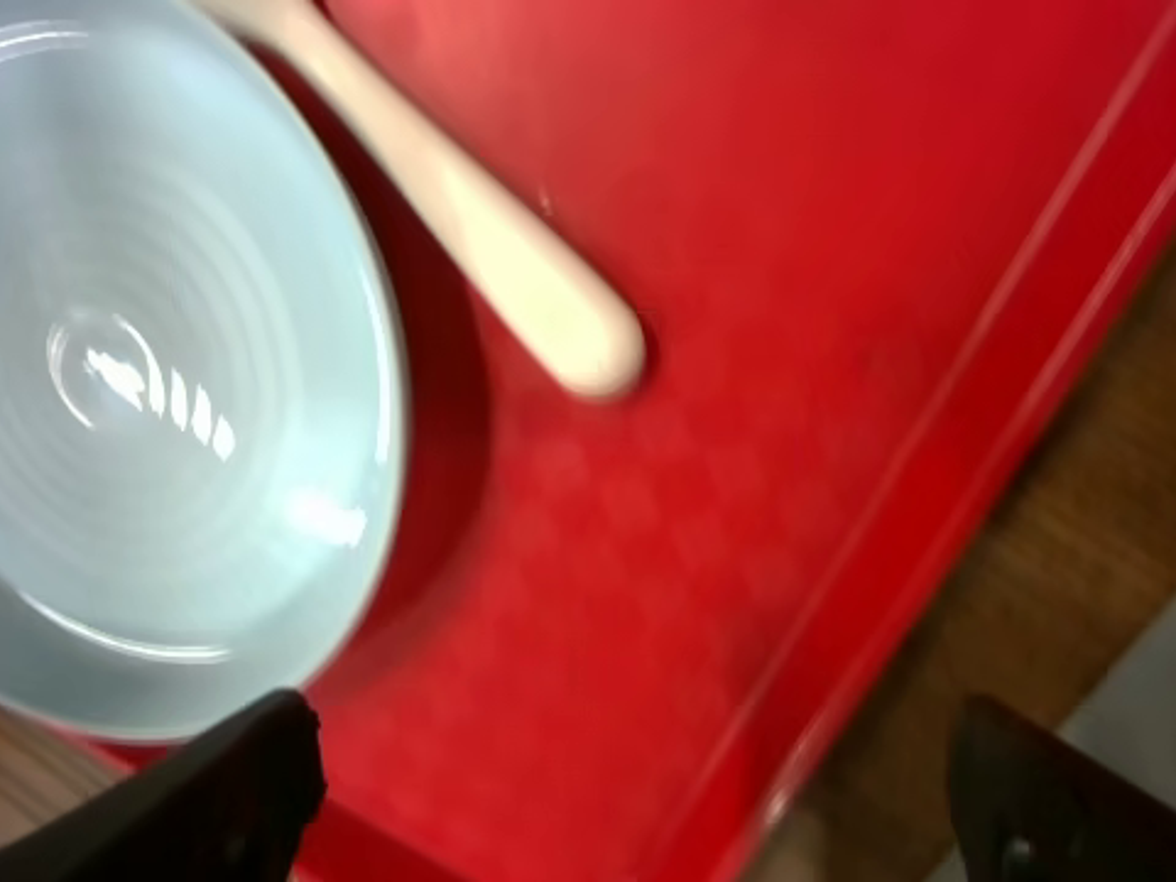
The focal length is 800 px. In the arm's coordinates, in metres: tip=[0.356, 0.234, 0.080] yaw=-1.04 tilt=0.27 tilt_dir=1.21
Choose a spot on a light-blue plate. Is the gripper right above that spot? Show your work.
Light-blue plate: at (96, 368)
Spot straight below the gripper: (698, 512)
Error right in the image ≈ -0.155 m
Error up in the image ≈ 0.028 m
Image right, in the arm's axes = (cos(yaw), sin(yaw)) = (cos(-1.04), sin(-1.04)) = (0.506, -0.862)
Image up, in the arm's axes = (-sin(yaw), cos(yaw)) = (0.862, 0.506)
Move = error right × image right + error up × image up = -0.155 × (0.506, -0.862) + 0.028 × (0.862, 0.506) = (-0.054, 0.148) m
New position = tip + move = (0.356, 0.234) + (-0.054, 0.148) = (0.302, 0.382) m
Distance to move = √((-0.054)² + 0.148²) = 0.158 m
Lined up (within 0.02 m)? 0.158 ≥ 0.02, so no
